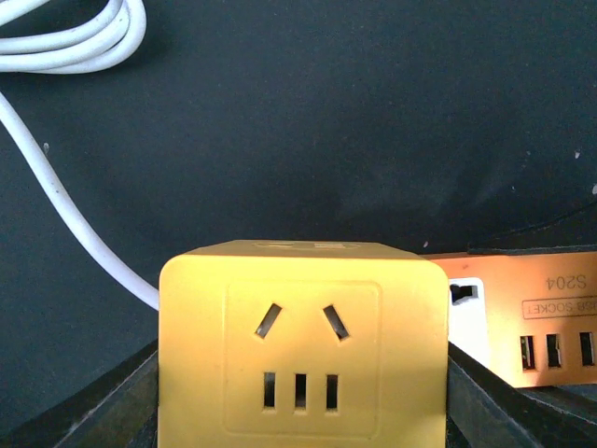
From the lens, the spot at (x=42, y=333) is about 0.180 m away.
Along the camera's viewing axis, the spot at (x=57, y=227) is 0.178 m out.
In this image, the depth of the spot at (x=456, y=179) is roughly 0.164 m.
From the spot at (x=42, y=333) to the spot at (x=456, y=179) it is 0.213 m.
The camera is separated from the spot at (x=164, y=135) by 0.174 m.
Along the camera's viewing axis, the spot at (x=577, y=147) is 0.160 m out.
The spot at (x=193, y=56) appears at a camera distance of 0.172 m.
The estimated depth of the spot at (x=295, y=168) from the camera is 0.170 m.
